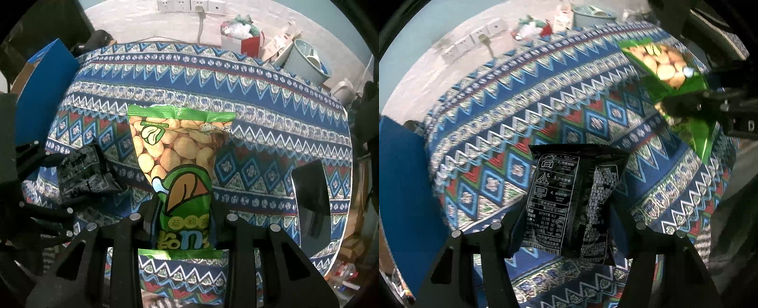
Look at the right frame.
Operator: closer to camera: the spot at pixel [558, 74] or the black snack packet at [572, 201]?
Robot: That's the black snack packet at [572, 201].
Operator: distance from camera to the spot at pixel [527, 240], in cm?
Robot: About 9.5 centimetres.
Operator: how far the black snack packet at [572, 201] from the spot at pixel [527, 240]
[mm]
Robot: Just about 47 millimetres.
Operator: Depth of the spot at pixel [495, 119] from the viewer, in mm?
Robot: The depth is 163 millimetres.
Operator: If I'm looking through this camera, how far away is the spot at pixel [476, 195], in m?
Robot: The camera is 0.130 metres from the spot at pixel [476, 195].
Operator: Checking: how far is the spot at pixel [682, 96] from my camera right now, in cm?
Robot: Somewhere near 8.6 centimetres.
